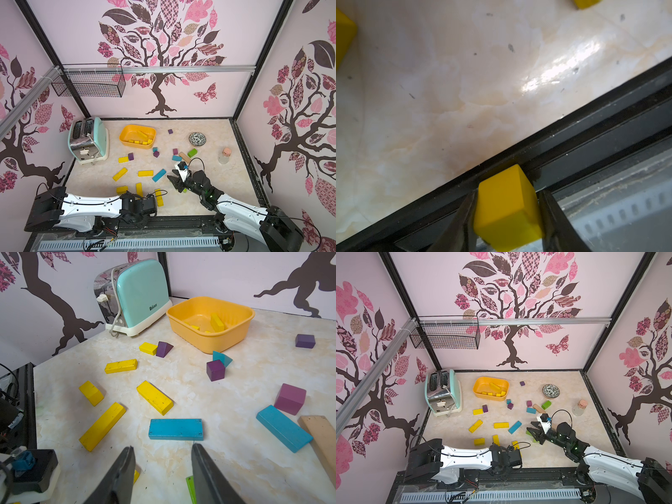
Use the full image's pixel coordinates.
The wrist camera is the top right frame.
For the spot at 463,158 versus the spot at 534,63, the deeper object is the spot at 463,158.
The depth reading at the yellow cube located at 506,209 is 3 inches.
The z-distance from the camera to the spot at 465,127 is 3 inches.
